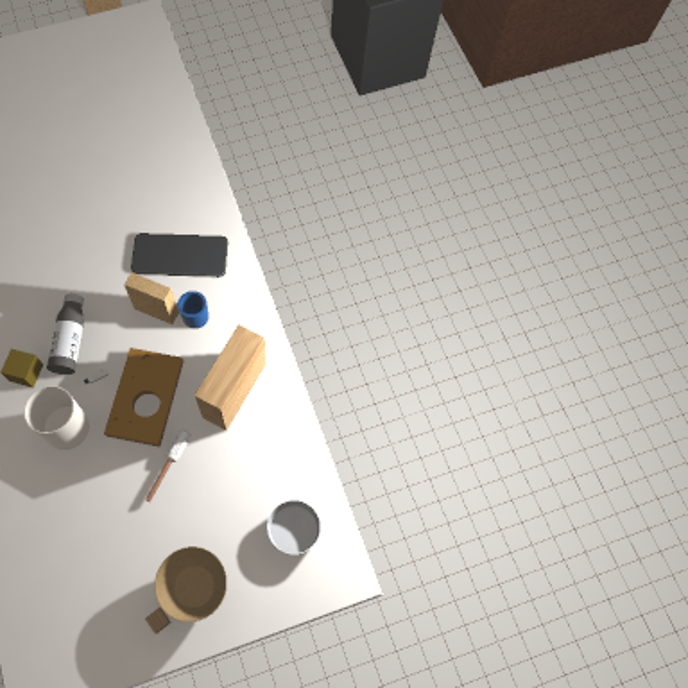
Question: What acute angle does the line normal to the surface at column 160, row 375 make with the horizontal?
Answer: 90 deg

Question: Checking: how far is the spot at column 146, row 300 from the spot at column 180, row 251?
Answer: 13.3 cm

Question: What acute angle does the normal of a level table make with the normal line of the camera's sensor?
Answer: 23 deg

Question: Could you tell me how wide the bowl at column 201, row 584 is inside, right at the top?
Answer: 9.5 cm

